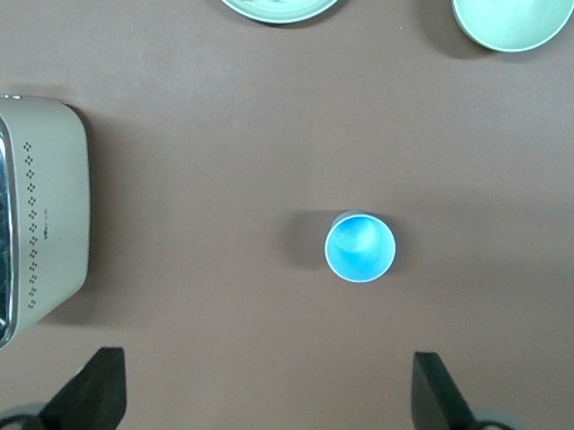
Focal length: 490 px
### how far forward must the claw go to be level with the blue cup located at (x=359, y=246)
It's 43.6 centimetres.

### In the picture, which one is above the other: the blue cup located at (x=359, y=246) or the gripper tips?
In the picture, the blue cup located at (x=359, y=246) is above the gripper tips.

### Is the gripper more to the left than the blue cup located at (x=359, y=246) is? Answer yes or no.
Yes

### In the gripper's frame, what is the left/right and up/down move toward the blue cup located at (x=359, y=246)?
Move the gripper 8.3 centimetres right and 4.0 centimetres down.

